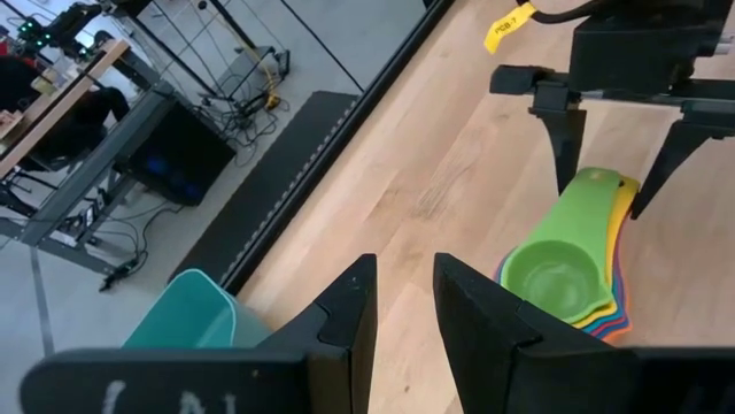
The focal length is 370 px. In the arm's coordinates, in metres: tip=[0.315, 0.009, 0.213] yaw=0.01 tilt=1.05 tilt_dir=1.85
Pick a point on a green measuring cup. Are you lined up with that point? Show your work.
Green measuring cup: at (555, 265)
Spot straight below the gripper: (517, 404)
Offset right in the picture ≈ 0.051 m
Offset up in the picture ≈ 0.077 m
Picture right, in the arm's axes = (cos(yaw), sin(yaw)) = (cos(0.01), sin(0.01)) = (1.000, 0.010)
Picture up, in the arm's axes = (-sin(yaw), cos(yaw)) = (-0.010, 1.000)
Move = offset right · picture right + offset up · picture up = 0.051 · (1.000, 0.010) + 0.077 · (-0.010, 1.000) = (0.050, 0.078) m
Target = tip + move = (0.315, 0.009) + (0.050, 0.078) = (0.365, 0.087) m
Length of the move = √(0.050² + 0.078²) = 0.093 m
Lined up (within 0.02 m)? 0.093 ≥ 0.02, so no
